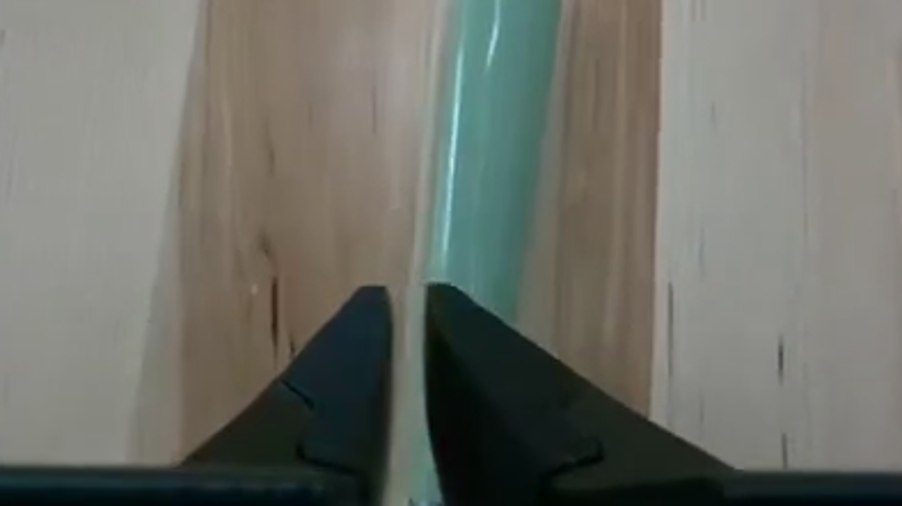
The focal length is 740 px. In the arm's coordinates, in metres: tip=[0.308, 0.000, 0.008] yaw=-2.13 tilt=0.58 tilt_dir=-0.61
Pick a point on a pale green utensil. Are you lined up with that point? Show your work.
Pale green utensil: pixel (491, 117)
Going straight down, the gripper lands at: (404, 329)
Error right in the image ≈ 0.015 m
Error up in the image ≈ 0.036 m
Image right, in the arm's axes = (cos(yaw), sin(yaw)) = (cos(-2.13), sin(-2.13)) = (-0.531, -0.848)
Image up, in the arm's axes = (-sin(yaw), cos(yaw)) = (0.848, -0.531)
Move = error right × image right + error up × image up = 0.015 × (-0.531, -0.848) + 0.036 × (0.848, -0.531) = (0.023, -0.032) m
Goal = tip + move = (0.308, 0.000) + (0.023, -0.032) = (0.331, -0.032) m
Distance to move = √(0.023² + (-0.032)²) = 0.039 m
Lined up (within 0.02 m)? 0.039 ≥ 0.02, so no
